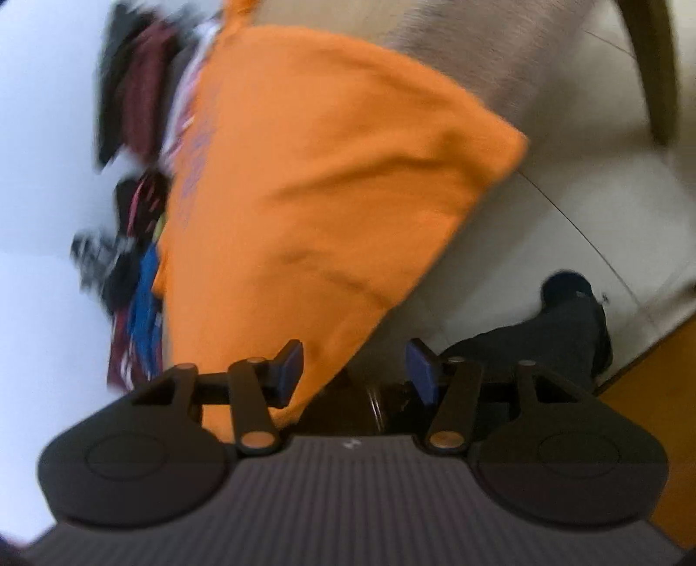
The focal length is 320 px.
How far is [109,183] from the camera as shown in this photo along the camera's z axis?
727mm

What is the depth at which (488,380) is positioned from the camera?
8.6 centimetres

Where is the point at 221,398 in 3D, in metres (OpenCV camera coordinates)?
(-0.040, 0.036, 0.086)

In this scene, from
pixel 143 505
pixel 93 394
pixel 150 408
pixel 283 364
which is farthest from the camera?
pixel 93 394

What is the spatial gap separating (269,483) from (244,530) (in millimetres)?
11

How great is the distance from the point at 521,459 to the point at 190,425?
0.066m

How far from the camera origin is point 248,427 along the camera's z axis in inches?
2.40

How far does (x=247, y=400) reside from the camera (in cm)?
7.3

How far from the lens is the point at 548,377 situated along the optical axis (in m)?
0.079

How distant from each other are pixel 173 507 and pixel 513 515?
53 millimetres

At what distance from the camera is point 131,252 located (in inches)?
31.19

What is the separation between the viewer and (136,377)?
720 mm

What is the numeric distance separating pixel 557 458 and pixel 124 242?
1077 mm

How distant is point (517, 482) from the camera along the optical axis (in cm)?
4.2

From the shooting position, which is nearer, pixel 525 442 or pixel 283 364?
pixel 525 442

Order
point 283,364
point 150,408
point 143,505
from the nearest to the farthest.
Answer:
point 143,505 < point 150,408 < point 283,364

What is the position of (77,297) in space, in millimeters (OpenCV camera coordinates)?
(-920, 68, 781)

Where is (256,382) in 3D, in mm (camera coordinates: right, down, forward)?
(-27, 29, 83)

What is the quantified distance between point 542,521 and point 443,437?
2.8cm

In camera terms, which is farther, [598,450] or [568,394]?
[568,394]

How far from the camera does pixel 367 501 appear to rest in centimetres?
4.2

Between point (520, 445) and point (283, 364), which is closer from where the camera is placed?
point (520, 445)
